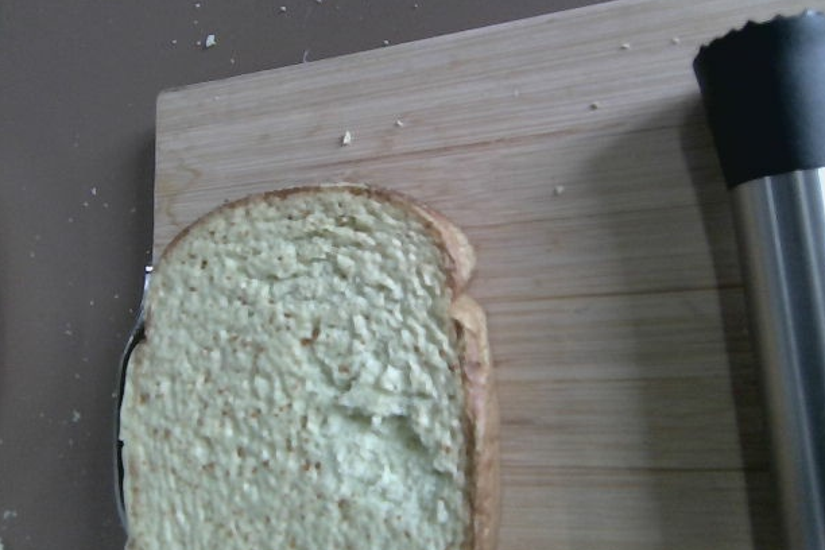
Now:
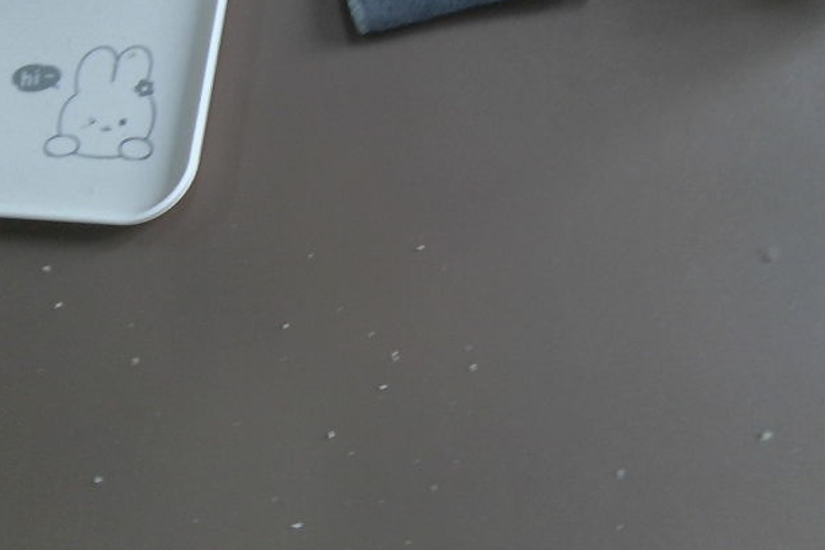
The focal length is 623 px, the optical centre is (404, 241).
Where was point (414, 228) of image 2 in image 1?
out of view
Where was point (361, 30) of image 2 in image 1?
out of view
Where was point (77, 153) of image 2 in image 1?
out of view
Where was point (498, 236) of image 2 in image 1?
out of view
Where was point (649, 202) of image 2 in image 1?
out of view
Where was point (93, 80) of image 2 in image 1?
out of view
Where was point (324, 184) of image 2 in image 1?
out of view
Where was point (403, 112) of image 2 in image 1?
out of view
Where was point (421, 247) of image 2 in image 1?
out of view
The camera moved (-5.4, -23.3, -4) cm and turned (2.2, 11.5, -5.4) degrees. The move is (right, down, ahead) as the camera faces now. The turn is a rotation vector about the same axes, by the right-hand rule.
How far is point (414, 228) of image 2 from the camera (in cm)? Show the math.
Same point in image 1: out of view, so can't triangulate
Estimated depth: about 29.9 cm
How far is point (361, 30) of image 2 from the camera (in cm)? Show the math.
Same point in image 1: out of view, so can't triangulate
Estimated depth: about 31.4 cm
